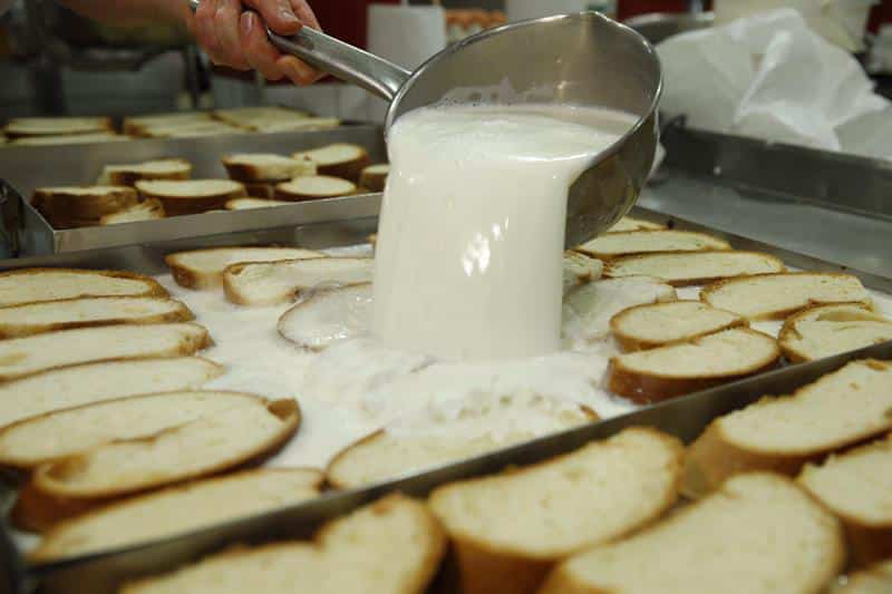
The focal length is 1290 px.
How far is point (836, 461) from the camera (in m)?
0.549
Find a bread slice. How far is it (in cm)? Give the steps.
Pixel: (178, 510)
Edges: (29, 555), (321, 475)
Apparent span = √((321 - 29)² + (555 - 475)²) = 303 px
True span ≈ 12.0 cm
Depth = focal length · true span / apparent span = 1290 · 12.0 / 303 = 51.1 cm
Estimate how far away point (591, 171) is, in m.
0.646
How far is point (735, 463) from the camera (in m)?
0.550
